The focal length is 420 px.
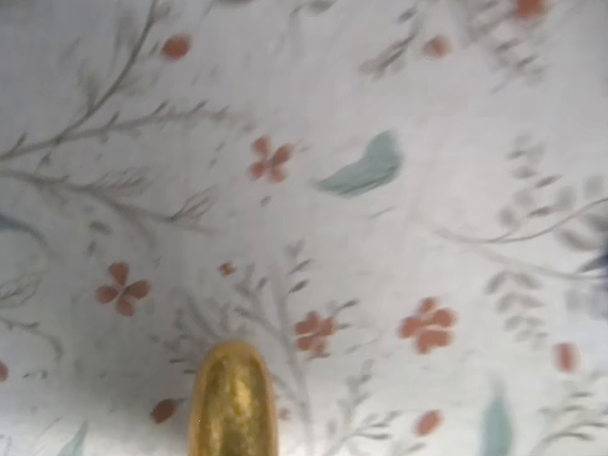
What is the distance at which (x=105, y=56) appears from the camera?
0.363 ft

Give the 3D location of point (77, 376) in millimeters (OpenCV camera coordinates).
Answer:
(-65, 40, 108)

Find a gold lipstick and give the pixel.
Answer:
(233, 433)

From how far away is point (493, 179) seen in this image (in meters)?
0.141

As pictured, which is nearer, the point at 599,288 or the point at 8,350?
the point at 8,350

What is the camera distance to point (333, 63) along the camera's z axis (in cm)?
12.7

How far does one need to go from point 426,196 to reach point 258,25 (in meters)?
0.067

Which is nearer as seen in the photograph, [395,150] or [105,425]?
[105,425]

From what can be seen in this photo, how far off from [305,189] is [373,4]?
0.052 m

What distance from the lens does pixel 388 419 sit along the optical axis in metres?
0.134

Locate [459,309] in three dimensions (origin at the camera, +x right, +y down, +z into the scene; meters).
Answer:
(0.046, 0.024, 0.139)

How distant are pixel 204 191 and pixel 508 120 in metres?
0.093

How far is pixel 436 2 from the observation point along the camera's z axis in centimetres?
13.5

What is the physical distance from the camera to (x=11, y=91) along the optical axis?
0.104 metres

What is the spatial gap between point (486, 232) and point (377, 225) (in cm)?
3.5

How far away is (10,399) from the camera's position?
10.3 cm

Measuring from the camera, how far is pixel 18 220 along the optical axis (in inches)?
4.11
